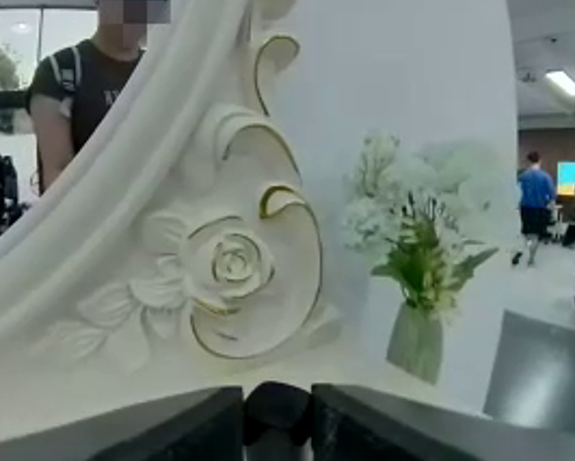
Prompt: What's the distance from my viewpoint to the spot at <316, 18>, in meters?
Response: ~0.302 meters

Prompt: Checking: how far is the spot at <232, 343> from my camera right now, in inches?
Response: ~9.6 inches

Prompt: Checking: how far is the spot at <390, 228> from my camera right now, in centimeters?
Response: ~21.2 centimeters

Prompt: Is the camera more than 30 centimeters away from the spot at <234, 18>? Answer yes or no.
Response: no

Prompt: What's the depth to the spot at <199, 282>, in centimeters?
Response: ~20.8 centimeters

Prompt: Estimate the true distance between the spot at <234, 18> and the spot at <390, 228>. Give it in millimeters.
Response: ~177 millimeters

